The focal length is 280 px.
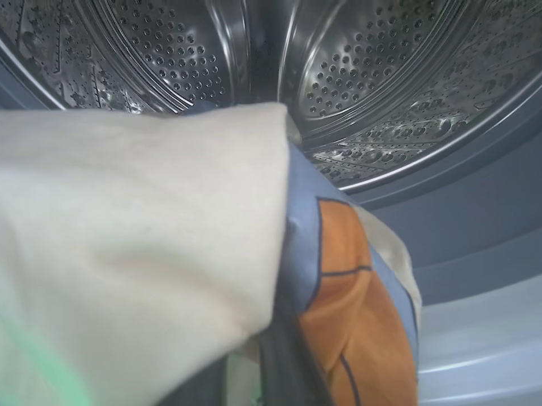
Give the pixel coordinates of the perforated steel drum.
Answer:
(368, 73)

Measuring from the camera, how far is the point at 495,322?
12.5 cm

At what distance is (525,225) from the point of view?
10.2 centimetres

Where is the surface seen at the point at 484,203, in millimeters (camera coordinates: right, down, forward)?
(86, 0, 116)

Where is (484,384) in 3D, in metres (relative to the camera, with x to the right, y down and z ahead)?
(0.108, 0.092, 0.143)

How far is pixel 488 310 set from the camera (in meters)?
0.122

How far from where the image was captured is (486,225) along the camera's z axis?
11.2 cm

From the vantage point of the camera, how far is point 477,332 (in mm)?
130

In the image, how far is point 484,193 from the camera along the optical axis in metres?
0.118

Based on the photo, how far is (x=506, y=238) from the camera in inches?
4.09

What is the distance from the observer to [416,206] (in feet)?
0.443
